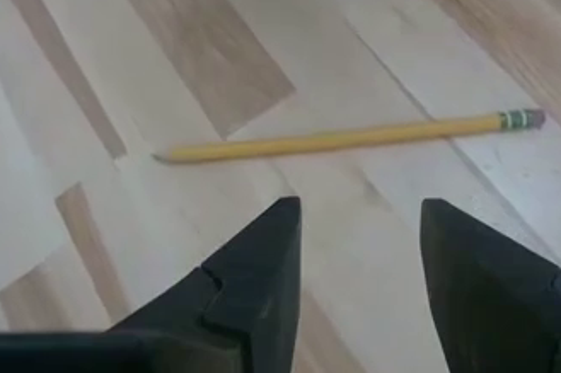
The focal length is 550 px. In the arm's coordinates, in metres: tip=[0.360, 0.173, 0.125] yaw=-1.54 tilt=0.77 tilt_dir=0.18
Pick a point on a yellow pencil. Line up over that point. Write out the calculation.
Yellow pencil: pixel (519, 120)
Spot straight below the gripper: (379, 294)
Gap right in the picture ~ 0.069 m
Gap up in the picture ~ 0.078 m
Picture right, in the arm's axes = (cos(yaw), sin(yaw)) = (cos(-1.54), sin(-1.54)) = (0.031, -1.000)
Picture up, in the arm's axes = (-sin(yaw), cos(yaw)) = (1.000, 0.031)
Move = gap right * picture right + gap up * picture up = 0.069 * (0.031, -1.000) + 0.078 * (1.000, 0.031) = (0.080, -0.067) m
Goal = tip + move = (0.360, 0.173) + (0.080, -0.067) = (0.440, 0.106) m
Length of the move = sqrt(0.080**2 + (-0.067)**2) = 0.104 m
Already lined up (within 0.02 m)? 0.104 >= 0.02, so no
